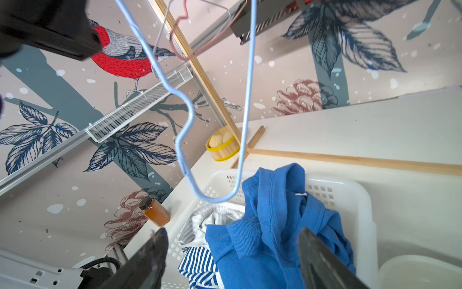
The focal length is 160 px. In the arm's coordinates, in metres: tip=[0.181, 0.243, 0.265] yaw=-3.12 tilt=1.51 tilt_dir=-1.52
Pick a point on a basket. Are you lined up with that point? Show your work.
Basket: at (350, 195)
Where the gripper would land if it went straight down: below the image
Gap right in the image ~ 0.114 m
Gap up in the image ~ 0.119 m
Image right, in the arm's axes = (cos(yaw), sin(yaw)) = (cos(-3.12), sin(-3.12)) = (-1.000, -0.022)
Image up, in the arm's axes = (-sin(yaw), cos(yaw)) = (0.022, -1.000)
Move = gap right * image right + gap up * image up = 0.114 * (-1.000, -0.022) + 0.119 * (0.022, -1.000) = (-0.111, -0.122) m
Goal = tip + move = (0.181, 0.243) + (-0.111, -0.122) = (0.070, 0.121) m
Length of the move = sqrt((-0.111)**2 + (-0.122)**2) = 0.165 m
Lined up (within 0.02 m)? 0.165 >= 0.02, so no
